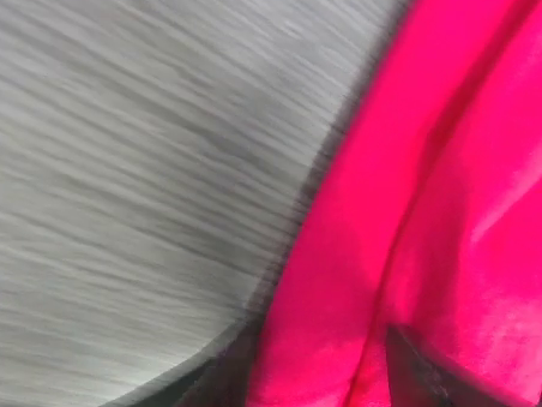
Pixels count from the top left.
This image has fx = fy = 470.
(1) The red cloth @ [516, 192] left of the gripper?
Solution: no
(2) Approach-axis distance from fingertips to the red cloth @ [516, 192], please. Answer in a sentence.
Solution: Moving straight along its axis, the tool tip reaches the level of the red cloth @ [516, 192] after 29 mm.
